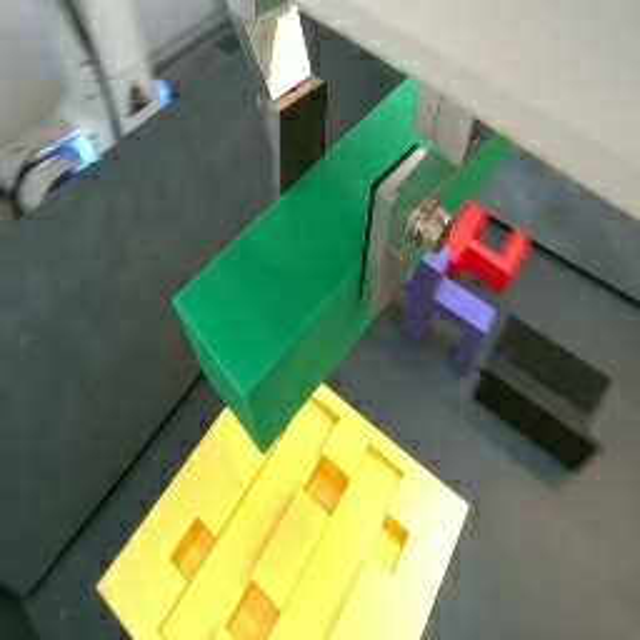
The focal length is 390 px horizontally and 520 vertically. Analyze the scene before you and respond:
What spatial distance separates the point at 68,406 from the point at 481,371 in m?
0.455

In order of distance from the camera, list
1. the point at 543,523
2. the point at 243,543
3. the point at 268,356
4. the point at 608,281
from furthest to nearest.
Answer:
the point at 608,281 > the point at 543,523 > the point at 243,543 > the point at 268,356

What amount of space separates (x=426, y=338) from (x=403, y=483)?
17.8cm

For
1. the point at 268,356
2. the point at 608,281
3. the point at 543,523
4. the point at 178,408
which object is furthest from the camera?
the point at 608,281

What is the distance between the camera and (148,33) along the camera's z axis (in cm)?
82.9

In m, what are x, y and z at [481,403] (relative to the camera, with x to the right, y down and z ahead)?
(0.198, 0.071, 0.457)

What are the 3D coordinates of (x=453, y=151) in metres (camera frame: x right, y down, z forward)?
(0.039, -0.035, 0.106)

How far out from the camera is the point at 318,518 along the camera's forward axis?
13.63 inches

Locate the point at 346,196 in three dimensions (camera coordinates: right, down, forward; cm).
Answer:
(1.4, -3.9, 15.9)

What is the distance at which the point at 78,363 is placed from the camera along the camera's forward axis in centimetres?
38.7

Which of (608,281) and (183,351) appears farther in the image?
(608,281)

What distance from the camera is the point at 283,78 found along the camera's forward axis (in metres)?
0.143

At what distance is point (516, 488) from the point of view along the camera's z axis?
16.20 inches

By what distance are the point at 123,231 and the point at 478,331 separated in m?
0.391

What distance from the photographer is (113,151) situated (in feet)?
1.348

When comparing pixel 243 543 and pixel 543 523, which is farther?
pixel 543 523

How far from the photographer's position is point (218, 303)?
0.136 m

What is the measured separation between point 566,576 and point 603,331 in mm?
256

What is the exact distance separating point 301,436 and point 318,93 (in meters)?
0.285

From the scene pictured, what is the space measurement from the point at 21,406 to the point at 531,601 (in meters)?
0.494

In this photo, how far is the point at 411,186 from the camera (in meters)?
0.116

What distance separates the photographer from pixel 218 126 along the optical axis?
1.589 ft
